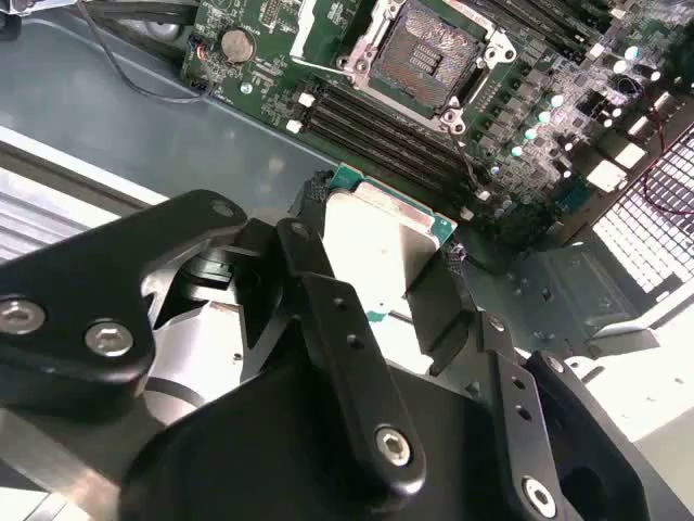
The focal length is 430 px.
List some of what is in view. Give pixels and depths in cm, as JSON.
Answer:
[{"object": "coin battery", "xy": [236, 45], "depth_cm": 27.7}, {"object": "cpu", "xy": [374, 255], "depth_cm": 15.2}]

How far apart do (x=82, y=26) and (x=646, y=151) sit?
382mm

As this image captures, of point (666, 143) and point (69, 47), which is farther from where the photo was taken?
point (666, 143)

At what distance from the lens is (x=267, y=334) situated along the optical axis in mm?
103

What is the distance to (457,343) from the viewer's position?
0.13 meters

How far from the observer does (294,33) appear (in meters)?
0.28

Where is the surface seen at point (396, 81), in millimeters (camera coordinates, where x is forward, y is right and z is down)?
(290, 35, -119)

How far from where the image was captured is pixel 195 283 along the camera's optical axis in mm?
109

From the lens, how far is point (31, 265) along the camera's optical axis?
0.07 metres

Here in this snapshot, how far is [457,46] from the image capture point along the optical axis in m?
0.28

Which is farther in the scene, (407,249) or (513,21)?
(513,21)

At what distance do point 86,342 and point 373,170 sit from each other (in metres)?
0.29

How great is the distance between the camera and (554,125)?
0.31 m

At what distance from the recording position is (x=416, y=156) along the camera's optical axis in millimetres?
321

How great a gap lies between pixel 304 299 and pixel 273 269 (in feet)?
0.07

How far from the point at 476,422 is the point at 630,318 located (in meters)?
0.20

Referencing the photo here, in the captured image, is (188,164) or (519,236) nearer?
(188,164)

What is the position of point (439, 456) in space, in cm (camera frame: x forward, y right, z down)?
(7.4, 1.6, 3.4)
